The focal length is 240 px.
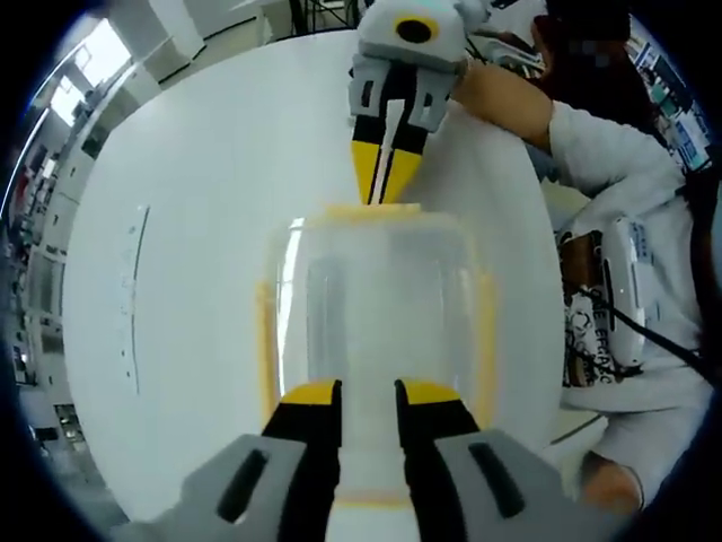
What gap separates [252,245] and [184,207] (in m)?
0.139

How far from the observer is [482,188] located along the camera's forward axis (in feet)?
0.747

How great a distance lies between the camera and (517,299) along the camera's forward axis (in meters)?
0.202

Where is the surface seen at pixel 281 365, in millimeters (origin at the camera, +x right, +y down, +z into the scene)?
(-79, 89, 200)

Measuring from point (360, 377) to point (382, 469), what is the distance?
10.6cm

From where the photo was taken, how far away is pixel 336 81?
27.4 centimetres

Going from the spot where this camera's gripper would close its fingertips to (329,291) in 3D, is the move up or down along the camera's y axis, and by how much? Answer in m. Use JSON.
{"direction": "up", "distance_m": 0.031}

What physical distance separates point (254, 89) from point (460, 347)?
0.474 metres

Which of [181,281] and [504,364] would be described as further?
[181,281]

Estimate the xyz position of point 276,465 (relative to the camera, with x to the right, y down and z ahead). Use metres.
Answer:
(-0.023, 0.050, 0.042)

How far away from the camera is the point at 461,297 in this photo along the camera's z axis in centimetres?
20.6

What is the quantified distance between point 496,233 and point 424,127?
0.133 meters

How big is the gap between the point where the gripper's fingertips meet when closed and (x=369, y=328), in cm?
8.0

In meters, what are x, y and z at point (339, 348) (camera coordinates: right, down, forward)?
(-0.024, 0.069, 0.202)

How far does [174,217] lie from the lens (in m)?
0.241

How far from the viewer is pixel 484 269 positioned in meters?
0.210

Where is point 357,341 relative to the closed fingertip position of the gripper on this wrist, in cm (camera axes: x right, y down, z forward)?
(-0.5, 1.2, 7.8)

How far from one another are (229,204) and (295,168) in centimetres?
8.7

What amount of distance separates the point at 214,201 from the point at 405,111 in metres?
0.235

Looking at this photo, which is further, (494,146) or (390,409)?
(494,146)

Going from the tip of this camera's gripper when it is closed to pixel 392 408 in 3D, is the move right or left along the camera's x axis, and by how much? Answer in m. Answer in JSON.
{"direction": "right", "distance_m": 0.026}

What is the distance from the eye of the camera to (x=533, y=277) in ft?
0.674

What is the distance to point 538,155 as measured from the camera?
42.7cm

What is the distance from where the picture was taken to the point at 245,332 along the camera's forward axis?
20.8cm
